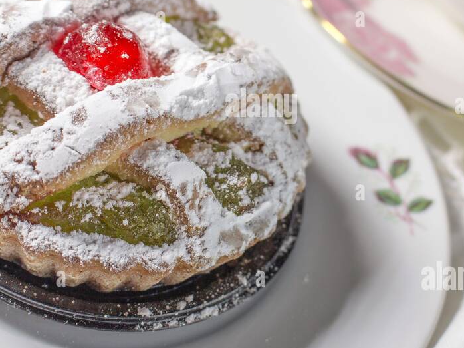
Question: Tell me how long the candied red cherry at column 103, row 53 is, end to end.
Answer: 1.8 cm

Question: For the log: distance between the candied red cherry at column 103, row 53 and the powdered sugar tart at column 103, row 128?
Answer: 1.8 cm

